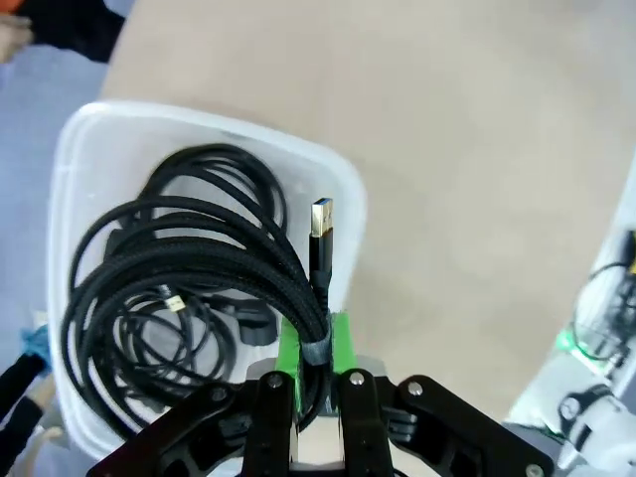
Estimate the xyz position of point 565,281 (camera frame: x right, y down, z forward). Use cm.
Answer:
(30.6, 4.4, 36.7)

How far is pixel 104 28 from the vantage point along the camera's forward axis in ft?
1.872

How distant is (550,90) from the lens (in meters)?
0.303

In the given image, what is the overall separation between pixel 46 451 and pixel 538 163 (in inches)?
105.92

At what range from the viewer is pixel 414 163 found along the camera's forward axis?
1.056 ft

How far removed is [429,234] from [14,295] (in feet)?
5.934

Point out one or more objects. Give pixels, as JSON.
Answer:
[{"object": "held coil", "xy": [190, 288]}]

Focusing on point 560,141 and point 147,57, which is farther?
point 560,141

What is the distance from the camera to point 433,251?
1.140 feet

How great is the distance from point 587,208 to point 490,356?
21.6 centimetres

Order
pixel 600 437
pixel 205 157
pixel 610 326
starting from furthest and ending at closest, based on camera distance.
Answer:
pixel 610 326 > pixel 600 437 > pixel 205 157

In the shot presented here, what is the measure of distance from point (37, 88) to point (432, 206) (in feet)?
4.956

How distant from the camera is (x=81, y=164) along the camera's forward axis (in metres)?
0.210

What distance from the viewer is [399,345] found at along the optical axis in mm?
376

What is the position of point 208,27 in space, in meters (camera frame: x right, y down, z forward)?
(-0.098, -0.199, 0.277)

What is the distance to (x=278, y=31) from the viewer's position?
28.2 centimetres

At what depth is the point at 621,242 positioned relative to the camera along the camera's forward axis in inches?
20.52

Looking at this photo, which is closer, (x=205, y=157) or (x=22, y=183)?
(x=205, y=157)
